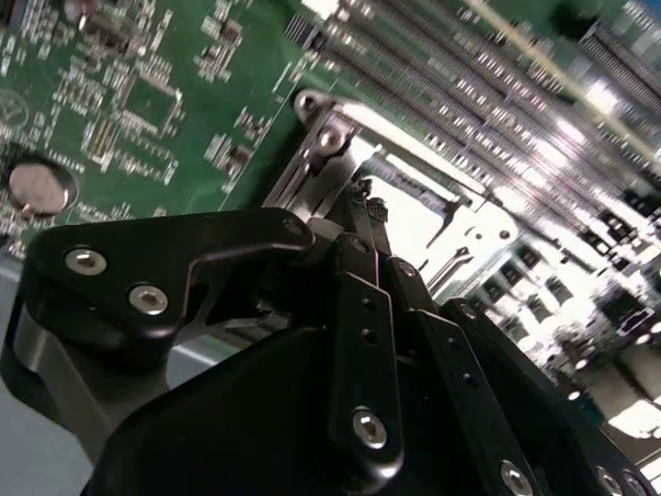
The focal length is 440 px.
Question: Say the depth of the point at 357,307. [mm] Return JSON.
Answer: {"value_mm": 90}

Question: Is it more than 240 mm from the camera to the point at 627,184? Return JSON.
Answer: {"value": false}

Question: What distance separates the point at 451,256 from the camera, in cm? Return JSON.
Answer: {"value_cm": 17.5}

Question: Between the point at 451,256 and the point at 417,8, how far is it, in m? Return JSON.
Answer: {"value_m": 0.091}

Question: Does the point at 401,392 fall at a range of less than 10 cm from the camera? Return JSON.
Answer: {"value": true}

